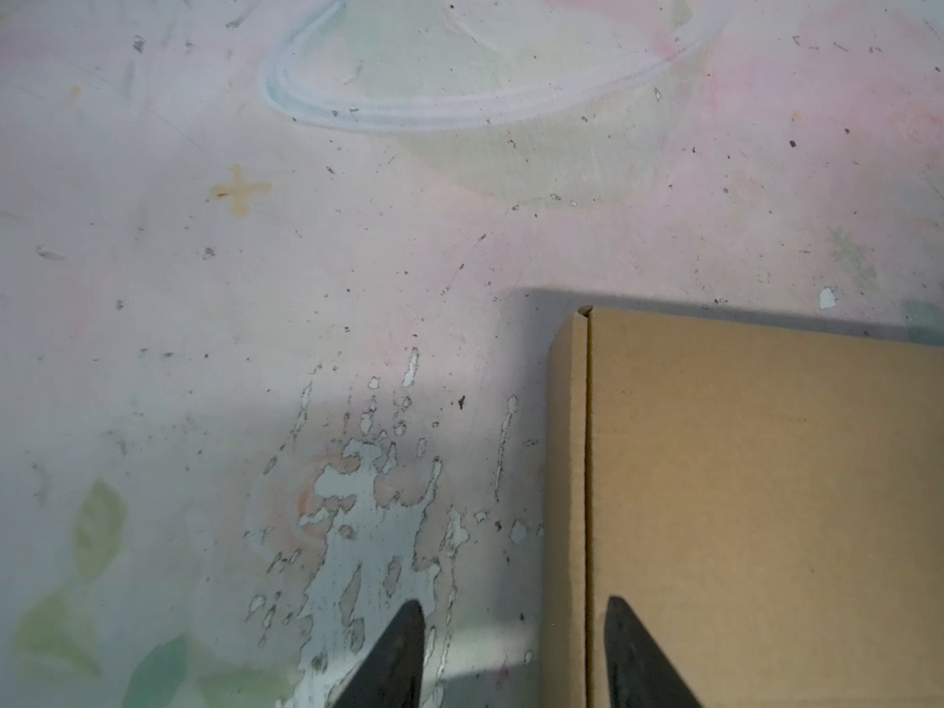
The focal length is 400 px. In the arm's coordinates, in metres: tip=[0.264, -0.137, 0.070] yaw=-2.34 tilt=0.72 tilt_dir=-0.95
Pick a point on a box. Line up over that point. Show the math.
Box: at (822, 497)
Spot straight below the gripper: (478, 567)
Gap right in the picture ≈ 0.115 m
Gap up in the picture ≈ 0.025 m
Picture right, in the arm's axes = (cos(yaw), sin(yaw)) = (cos(-2.34), sin(-2.34)) = (-0.696, -0.718)
Picture up, in the arm's axes = (-sin(yaw), cos(yaw)) = (0.718, -0.696)
Move = gap right * picture right + gap up * picture up = 0.115 * (-0.696, -0.718) + 0.025 * (0.718, -0.696) = (-0.062, -0.100) m
Goal = tip + move = (0.264, -0.137) + (-0.062, -0.100) = (0.202, -0.237) m
Distance to move = sqrt((-0.062)^2 + (-0.100)^2) = 0.118 m
Already lined up (within 0.02 m)? 0.118 >= 0.02, so no
